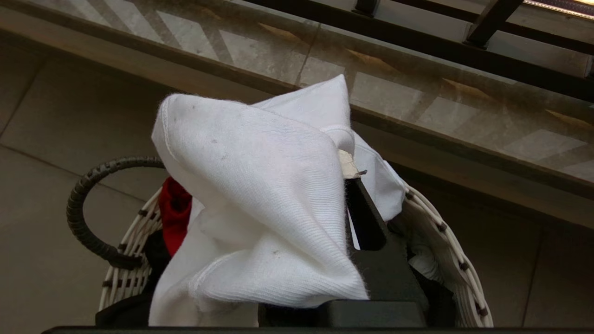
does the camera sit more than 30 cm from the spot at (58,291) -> yes
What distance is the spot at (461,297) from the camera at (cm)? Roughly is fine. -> Estimated at 27 cm.
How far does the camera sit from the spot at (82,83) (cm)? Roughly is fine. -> The camera is 68 cm from the spot at (82,83).
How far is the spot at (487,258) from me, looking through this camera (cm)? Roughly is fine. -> The camera is 55 cm from the spot at (487,258).
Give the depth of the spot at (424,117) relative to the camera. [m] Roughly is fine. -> I'd estimate 0.34 m.
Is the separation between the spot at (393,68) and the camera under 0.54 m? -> yes
